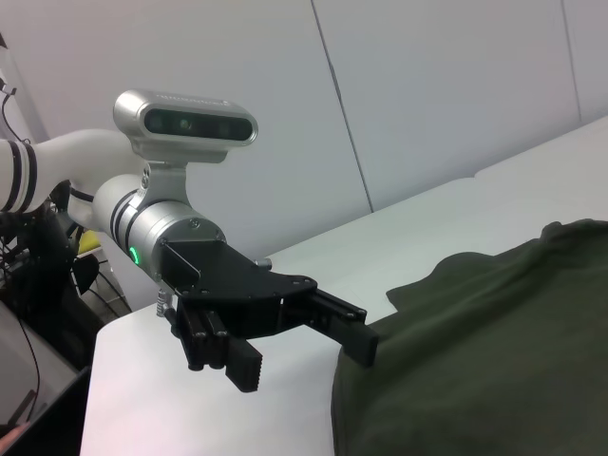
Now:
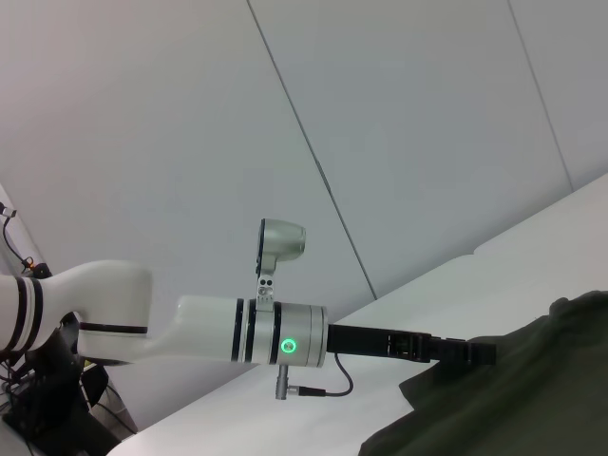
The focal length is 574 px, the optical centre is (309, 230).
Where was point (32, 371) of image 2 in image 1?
[27, 250]
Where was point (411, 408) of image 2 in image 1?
[395, 310]
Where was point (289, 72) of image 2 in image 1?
out of view
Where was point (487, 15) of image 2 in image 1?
out of view
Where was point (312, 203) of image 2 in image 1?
[320, 109]
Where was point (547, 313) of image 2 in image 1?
[538, 236]
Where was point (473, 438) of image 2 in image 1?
[452, 339]
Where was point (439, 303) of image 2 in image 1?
[434, 220]
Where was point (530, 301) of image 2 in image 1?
[523, 225]
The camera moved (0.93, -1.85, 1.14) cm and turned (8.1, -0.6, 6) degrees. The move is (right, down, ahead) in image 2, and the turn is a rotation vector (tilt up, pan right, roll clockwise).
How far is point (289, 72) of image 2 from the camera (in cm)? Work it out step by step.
Same point in image 1: out of view, so can't triangulate
Depth ≈ 83.6 cm
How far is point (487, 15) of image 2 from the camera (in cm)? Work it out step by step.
Same point in image 1: out of view, so can't triangulate
Depth ≈ 90.3 cm
